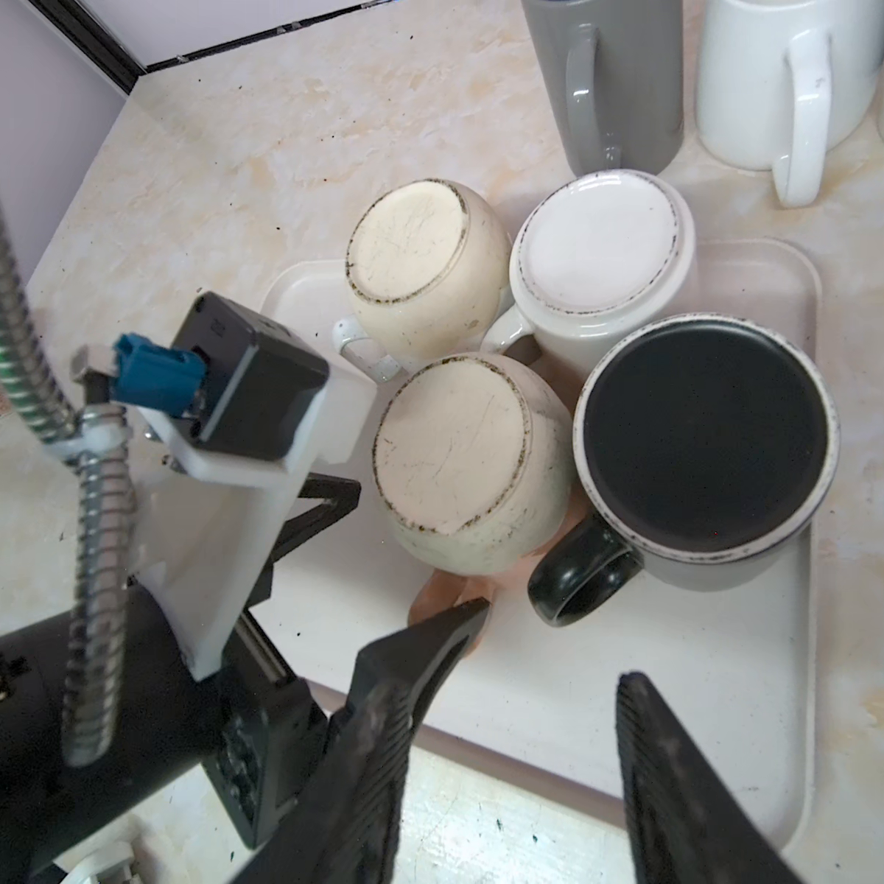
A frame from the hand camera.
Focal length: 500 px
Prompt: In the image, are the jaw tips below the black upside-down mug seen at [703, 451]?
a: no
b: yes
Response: b

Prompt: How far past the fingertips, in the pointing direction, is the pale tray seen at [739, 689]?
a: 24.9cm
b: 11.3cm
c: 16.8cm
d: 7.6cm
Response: d

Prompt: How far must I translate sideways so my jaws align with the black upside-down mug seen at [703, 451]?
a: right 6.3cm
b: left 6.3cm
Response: a

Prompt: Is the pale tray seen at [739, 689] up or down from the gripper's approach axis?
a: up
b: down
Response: b

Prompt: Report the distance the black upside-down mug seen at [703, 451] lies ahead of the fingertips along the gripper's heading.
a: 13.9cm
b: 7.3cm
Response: b

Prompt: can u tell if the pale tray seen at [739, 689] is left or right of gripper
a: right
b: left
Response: a

